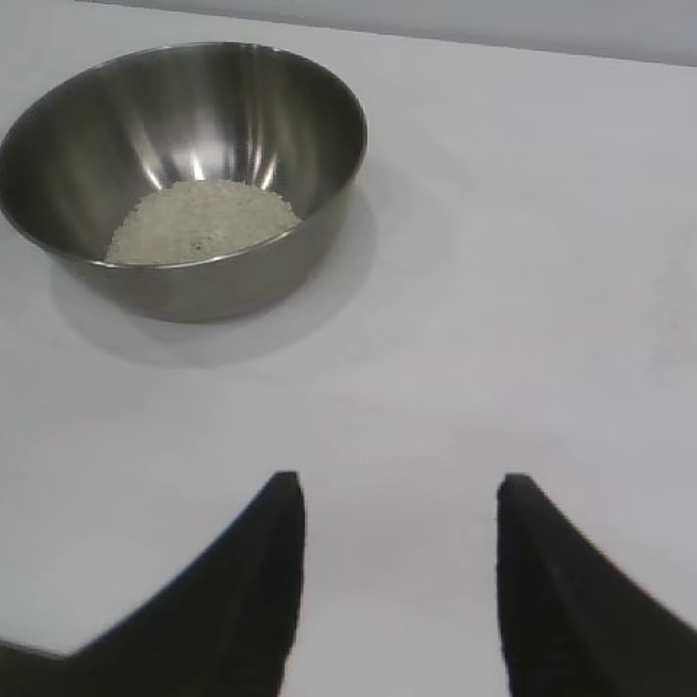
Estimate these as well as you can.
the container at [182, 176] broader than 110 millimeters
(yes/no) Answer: Yes
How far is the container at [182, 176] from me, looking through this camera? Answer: Somewhere near 47.2 centimeters.
